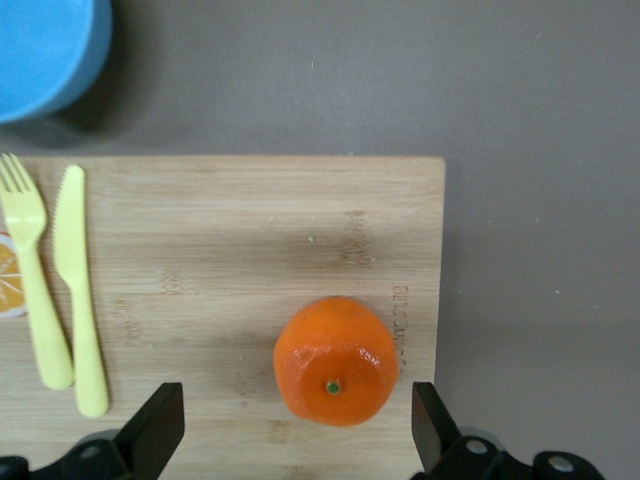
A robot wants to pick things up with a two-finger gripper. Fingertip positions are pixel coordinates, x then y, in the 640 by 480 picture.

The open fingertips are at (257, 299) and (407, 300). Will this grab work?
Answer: No

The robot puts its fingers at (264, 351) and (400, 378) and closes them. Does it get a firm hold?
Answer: Yes

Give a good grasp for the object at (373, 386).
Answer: [[262, 358], [409, 349]]

